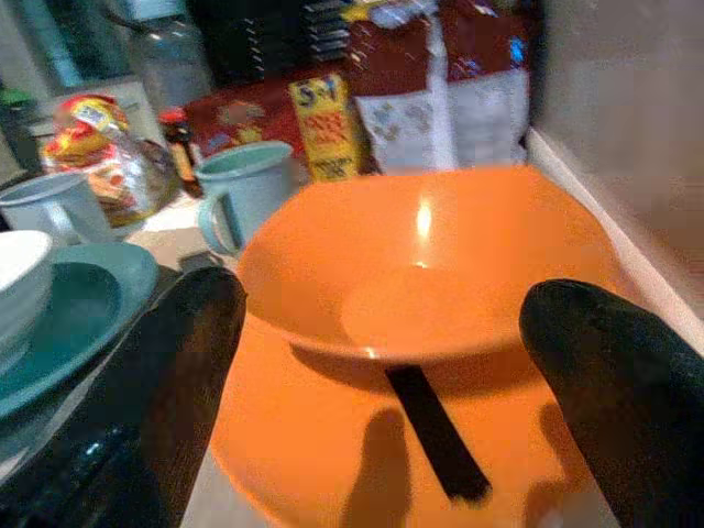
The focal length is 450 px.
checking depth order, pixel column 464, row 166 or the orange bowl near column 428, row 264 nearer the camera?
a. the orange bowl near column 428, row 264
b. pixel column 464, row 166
a. the orange bowl near column 428, row 264
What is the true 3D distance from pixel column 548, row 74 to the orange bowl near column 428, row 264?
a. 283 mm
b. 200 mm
b. 200 mm
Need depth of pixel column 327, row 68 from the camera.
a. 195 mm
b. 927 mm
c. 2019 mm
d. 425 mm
d. 425 mm
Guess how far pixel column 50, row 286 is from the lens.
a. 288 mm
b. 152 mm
a. 288 mm
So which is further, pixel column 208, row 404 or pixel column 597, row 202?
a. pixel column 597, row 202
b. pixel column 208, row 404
a. pixel column 597, row 202
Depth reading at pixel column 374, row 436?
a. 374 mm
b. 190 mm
b. 190 mm
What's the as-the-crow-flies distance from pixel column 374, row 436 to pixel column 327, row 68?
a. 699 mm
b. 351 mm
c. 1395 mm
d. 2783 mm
b. 351 mm
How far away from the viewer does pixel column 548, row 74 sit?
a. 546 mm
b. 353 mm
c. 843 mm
b. 353 mm
